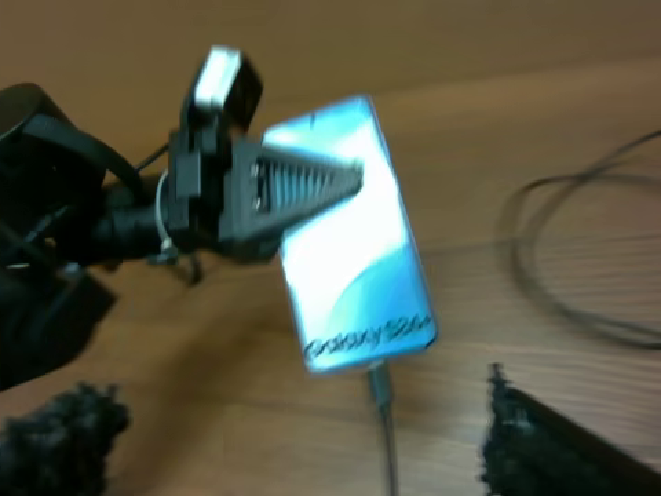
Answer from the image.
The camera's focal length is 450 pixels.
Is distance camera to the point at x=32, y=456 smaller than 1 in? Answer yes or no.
No
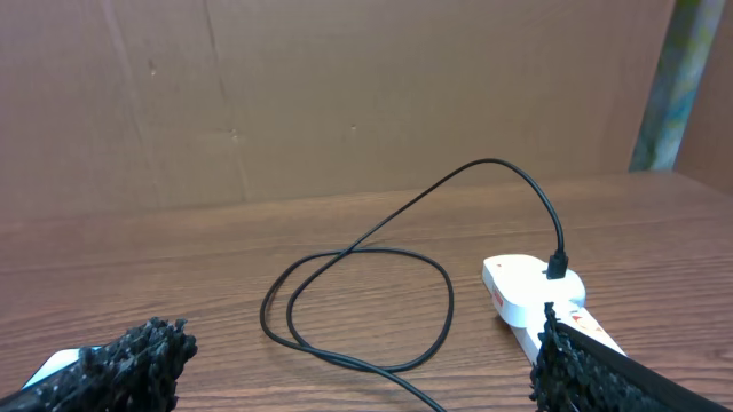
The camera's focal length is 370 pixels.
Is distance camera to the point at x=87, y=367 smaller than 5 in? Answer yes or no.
Yes
